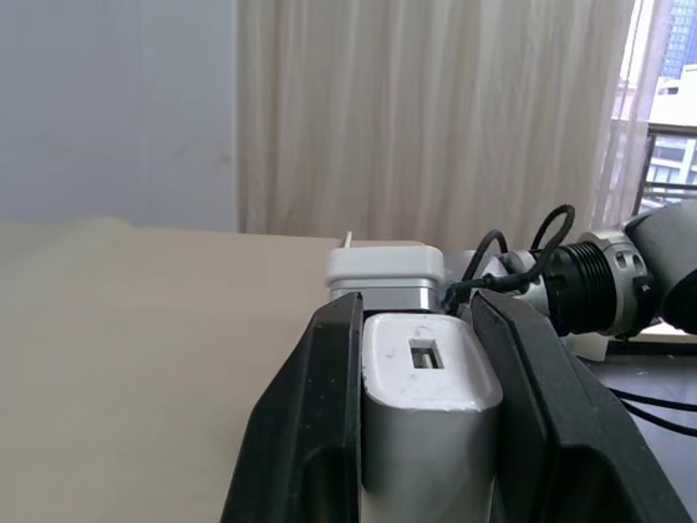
Prompt: How far from the camera would you say point x=315, y=356 is (meters)?
Response: 0.08 m

Prompt: Is point x=382, y=356 nearer than 0.07 m to the camera or not?
Response: no

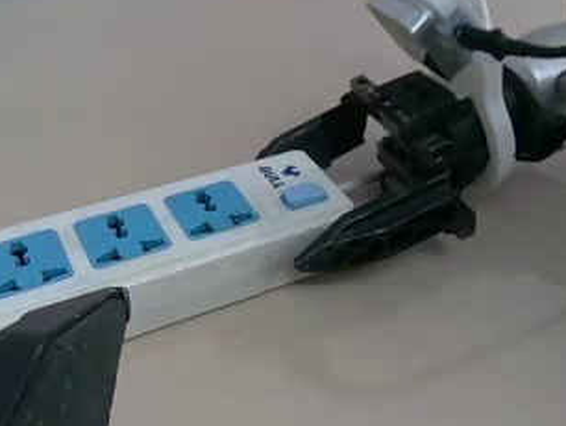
Prompt: How far from the camera would you say point x=152, y=330 is (meters)?
Response: 0.32 m

Prompt: Is point x=58, y=180 nearer than 0.5 m to the camera or not?
Response: yes

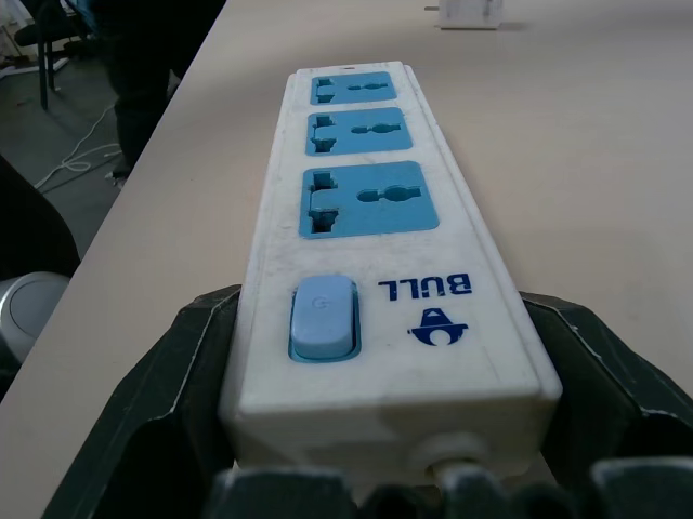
Prompt: How far from the camera would you say point x=347, y=195 is (meters)?
Response: 0.11 m

Prompt: Is point x=422, y=360 nearer than 0.097 m to the camera or not?
Response: yes

